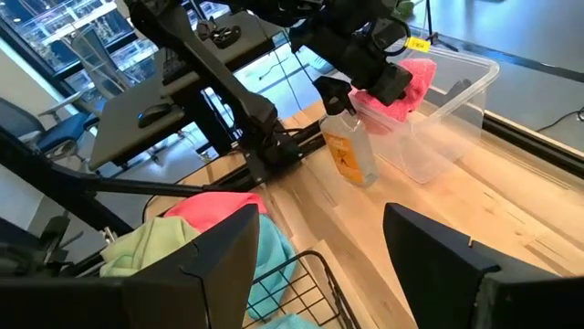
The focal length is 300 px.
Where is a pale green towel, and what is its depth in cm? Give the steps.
Location: (165, 233)
Edges: (99, 272), (185, 222)
Size in pixels = sqrt((185 - 99)^2 + (272 - 222)^2) = 99 px
Actual size: about 17.3 cm
Distance = focal length * actual size / size in pixels = 300 * 17.3 / 99 = 52.4 cm
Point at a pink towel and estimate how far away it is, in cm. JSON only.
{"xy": [207, 206], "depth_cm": 59.3}
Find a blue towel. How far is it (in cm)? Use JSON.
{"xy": [275, 248], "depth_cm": 50.9}
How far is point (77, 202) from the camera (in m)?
0.55
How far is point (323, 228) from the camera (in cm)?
53.6
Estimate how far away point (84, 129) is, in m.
2.73
